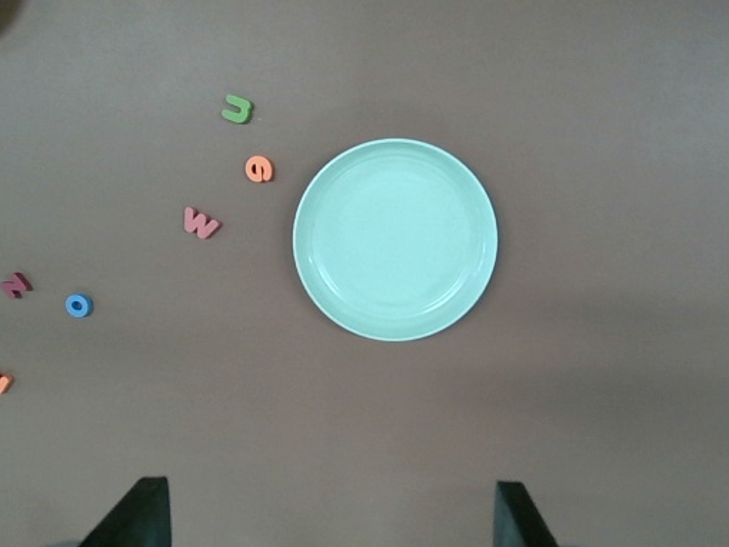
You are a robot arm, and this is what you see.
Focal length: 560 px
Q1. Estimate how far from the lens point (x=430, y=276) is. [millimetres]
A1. Approx. 564 mm

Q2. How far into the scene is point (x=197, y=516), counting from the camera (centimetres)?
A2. Approx. 64.4 cm

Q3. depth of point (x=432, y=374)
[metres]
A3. Approx. 0.589 m

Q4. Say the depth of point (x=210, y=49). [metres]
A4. Approx. 0.536 m

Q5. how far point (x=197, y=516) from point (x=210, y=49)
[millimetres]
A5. Approx. 516 mm

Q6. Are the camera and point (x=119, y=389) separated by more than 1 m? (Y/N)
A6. N

